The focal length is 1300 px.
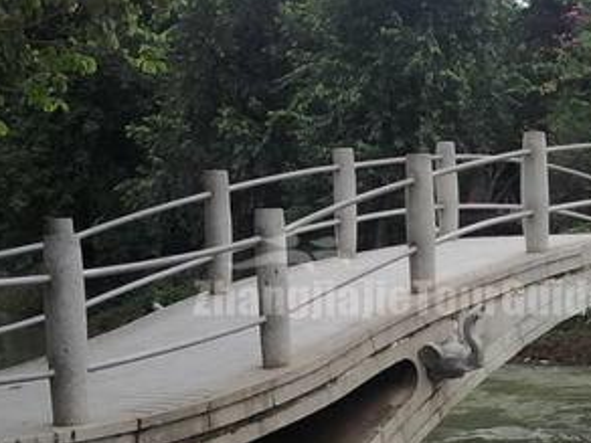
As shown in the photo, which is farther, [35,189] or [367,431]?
[35,189]

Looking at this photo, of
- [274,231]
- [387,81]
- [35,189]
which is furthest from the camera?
[35,189]

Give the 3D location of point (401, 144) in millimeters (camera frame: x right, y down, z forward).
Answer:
(1462, -1058, 17887)

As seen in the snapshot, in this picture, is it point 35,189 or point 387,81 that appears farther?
point 35,189

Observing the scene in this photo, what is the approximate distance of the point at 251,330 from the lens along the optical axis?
8082 mm

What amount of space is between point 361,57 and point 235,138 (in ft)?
8.04

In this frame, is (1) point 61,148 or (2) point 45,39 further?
(1) point 61,148

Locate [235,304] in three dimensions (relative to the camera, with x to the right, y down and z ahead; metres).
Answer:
(-0.40, 0.56, 8.85)

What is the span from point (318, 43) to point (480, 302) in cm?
1126

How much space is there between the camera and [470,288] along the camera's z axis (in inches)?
323

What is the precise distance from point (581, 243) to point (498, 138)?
10.7 meters

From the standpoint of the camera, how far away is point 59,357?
5516 millimetres

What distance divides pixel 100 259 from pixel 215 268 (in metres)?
14.6

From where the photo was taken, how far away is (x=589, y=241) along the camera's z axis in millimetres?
9864

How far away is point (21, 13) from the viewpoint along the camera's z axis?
625 cm

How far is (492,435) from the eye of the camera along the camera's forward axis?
12.9 m

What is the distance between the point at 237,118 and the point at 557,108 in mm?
4851

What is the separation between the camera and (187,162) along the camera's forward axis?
64.6 ft

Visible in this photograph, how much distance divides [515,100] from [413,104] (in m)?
3.28

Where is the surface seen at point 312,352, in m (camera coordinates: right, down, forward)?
(0.09, 0.70, 6.88)

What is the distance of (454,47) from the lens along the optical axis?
17985 mm

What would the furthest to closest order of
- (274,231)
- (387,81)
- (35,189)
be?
(35,189)
(387,81)
(274,231)

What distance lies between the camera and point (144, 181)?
20435 mm
